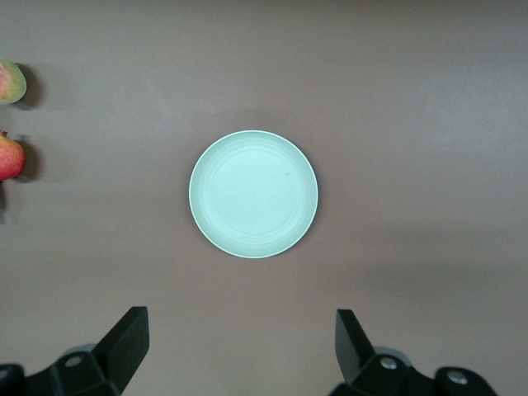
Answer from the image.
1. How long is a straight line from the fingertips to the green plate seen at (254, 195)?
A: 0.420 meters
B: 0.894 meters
A
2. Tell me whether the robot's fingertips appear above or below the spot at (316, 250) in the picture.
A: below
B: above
A
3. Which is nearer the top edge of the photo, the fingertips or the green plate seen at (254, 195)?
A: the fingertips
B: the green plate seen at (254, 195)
B
